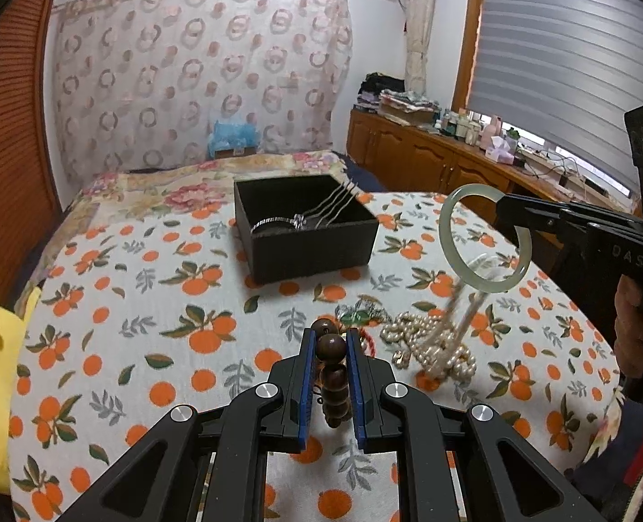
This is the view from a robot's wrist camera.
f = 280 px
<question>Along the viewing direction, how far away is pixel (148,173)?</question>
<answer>1.180m</answer>
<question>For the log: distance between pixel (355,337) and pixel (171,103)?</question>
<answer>2.145m</answer>
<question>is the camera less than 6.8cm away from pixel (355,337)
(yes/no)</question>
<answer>No</answer>
